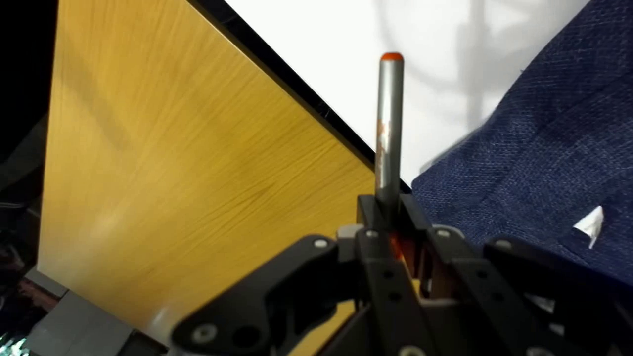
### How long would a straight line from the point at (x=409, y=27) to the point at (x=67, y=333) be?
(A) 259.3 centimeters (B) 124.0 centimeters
A

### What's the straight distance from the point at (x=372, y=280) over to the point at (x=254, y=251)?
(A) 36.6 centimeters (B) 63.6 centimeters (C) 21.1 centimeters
B

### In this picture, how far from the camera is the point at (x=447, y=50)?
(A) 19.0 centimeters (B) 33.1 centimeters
B

